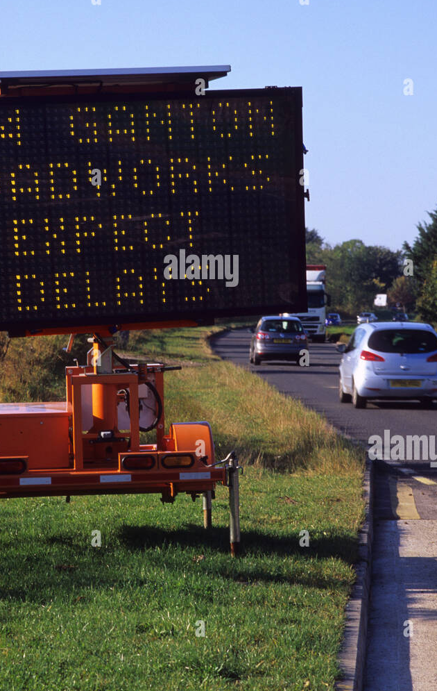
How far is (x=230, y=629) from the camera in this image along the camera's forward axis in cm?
572

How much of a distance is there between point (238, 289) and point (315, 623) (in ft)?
7.79

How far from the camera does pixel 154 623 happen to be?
19.1 ft

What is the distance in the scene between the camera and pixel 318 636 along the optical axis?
5685mm

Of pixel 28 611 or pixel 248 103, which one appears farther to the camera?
pixel 248 103

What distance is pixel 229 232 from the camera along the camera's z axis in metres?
7.29

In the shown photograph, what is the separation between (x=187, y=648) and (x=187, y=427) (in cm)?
284

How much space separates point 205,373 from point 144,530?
2038 cm

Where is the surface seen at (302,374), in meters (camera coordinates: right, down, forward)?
(2.43, 0.84, 32.29)

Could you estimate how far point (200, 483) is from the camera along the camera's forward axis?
754 centimetres

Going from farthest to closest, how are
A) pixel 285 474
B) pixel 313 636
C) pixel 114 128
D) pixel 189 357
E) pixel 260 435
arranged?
pixel 189 357 → pixel 260 435 → pixel 285 474 → pixel 114 128 → pixel 313 636

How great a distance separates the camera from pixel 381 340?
2055 centimetres

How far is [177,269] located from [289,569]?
205cm

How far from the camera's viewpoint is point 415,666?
19.1 feet

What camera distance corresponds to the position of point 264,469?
11.8 metres

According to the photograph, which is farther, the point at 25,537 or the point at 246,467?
the point at 246,467

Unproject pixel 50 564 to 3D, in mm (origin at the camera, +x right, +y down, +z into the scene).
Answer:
(-1074, 1399, 7187)

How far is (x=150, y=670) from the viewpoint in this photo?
5043mm

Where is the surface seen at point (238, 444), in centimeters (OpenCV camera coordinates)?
(25, 120, 1368)

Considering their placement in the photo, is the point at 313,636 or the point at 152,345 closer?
the point at 313,636

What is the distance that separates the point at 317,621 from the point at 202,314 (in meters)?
2.24

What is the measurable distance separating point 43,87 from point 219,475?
287 centimetres

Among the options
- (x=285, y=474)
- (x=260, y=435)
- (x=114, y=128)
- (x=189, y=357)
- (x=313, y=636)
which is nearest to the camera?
(x=313, y=636)
